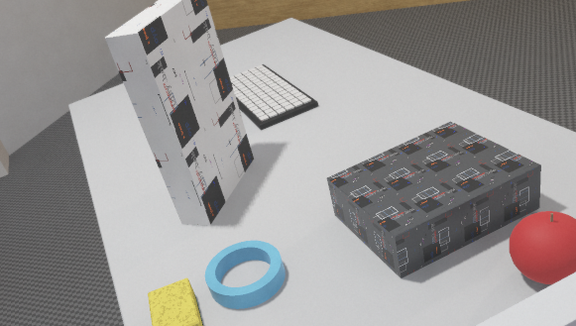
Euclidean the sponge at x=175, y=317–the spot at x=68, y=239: 65 inches
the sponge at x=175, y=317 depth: 25 inches
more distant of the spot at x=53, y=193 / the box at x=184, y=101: The spot at x=53, y=193
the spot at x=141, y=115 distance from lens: 30 inches
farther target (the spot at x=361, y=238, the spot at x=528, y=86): The spot at x=528, y=86
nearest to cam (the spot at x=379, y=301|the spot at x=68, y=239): The spot at x=379, y=301
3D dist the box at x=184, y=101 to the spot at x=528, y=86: 76 inches
